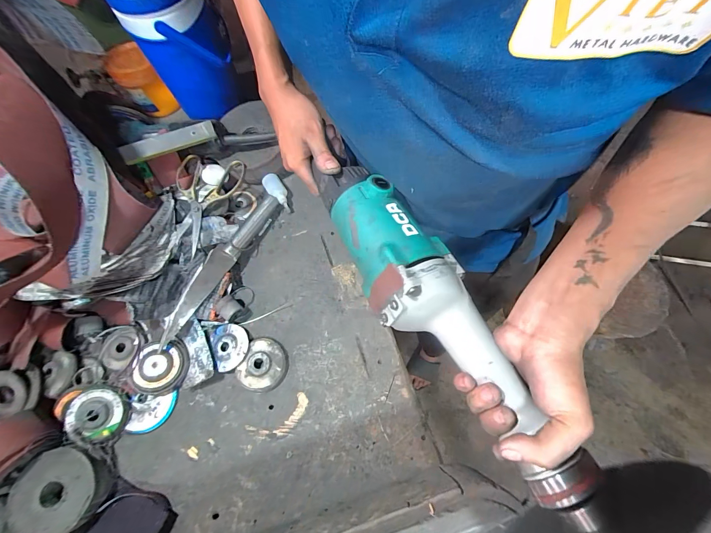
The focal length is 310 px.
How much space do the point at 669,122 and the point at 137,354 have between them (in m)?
0.696

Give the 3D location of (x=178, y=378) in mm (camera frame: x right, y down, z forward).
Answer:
(-277, 176, 489)

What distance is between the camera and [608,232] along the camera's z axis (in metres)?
0.264

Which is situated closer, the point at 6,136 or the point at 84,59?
the point at 6,136

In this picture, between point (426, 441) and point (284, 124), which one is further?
point (426, 441)

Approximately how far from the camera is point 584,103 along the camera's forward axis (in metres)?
0.183

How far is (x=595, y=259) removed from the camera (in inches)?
10.30

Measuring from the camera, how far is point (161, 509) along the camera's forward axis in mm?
428

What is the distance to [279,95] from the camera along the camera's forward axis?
1.255 feet

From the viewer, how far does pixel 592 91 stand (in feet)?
0.575

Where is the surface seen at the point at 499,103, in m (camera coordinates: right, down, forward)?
(0.085, -0.097, 0.185)

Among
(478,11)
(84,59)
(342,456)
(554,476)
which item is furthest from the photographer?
(84,59)

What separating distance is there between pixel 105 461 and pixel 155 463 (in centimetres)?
6.2

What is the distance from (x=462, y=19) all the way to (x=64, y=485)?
666mm

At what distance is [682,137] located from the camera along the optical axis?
0.839ft

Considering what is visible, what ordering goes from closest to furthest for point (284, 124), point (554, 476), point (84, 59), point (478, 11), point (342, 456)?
point (478, 11)
point (554, 476)
point (284, 124)
point (342, 456)
point (84, 59)

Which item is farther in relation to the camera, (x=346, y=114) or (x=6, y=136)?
(x=6, y=136)

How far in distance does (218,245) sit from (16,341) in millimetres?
308

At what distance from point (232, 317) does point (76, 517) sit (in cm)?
30.5

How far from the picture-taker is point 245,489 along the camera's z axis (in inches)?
17.50

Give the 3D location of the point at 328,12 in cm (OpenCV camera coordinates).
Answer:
(-1.7, -15.7, 19.2)

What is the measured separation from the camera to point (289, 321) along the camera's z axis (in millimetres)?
538

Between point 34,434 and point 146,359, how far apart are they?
0.495 feet
